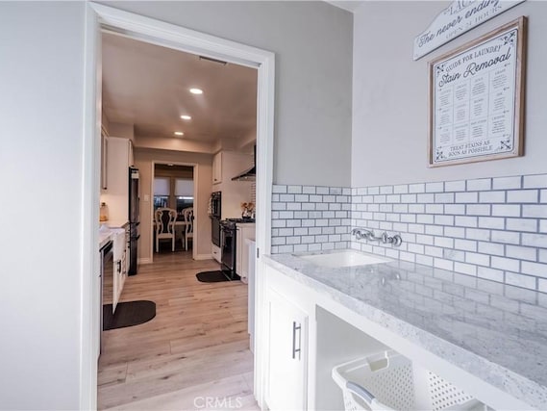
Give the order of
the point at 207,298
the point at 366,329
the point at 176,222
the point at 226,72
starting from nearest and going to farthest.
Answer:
the point at 366,329 → the point at 226,72 → the point at 207,298 → the point at 176,222

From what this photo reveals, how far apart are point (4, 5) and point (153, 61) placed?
147 cm

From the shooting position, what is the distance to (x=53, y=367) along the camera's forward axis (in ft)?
3.92

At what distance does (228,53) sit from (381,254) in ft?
4.64

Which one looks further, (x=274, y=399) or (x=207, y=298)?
(x=207, y=298)

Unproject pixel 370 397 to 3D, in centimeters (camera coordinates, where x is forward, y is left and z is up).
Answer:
(76, -28, -55)

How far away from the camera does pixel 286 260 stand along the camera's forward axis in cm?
138

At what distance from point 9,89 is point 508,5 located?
197 centimetres

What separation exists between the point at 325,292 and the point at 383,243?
0.72m

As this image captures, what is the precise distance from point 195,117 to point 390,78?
329 centimetres

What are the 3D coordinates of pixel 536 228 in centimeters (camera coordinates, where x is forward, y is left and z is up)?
(88, -91, -8)

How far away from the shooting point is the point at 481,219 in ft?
3.42

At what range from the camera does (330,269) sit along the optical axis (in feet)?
3.83

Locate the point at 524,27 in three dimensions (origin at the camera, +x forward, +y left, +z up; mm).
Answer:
(914, -901, 637)

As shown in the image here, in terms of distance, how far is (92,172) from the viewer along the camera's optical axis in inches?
48.2

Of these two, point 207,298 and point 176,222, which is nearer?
point 207,298

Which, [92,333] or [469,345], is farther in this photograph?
[92,333]

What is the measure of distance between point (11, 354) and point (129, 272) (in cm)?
342

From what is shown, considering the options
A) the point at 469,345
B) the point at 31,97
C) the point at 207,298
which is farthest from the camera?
the point at 207,298

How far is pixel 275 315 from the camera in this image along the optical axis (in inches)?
53.8

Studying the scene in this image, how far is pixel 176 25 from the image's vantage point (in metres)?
1.35

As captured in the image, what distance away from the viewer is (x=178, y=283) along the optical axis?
12.9 feet

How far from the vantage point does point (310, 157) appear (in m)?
1.65
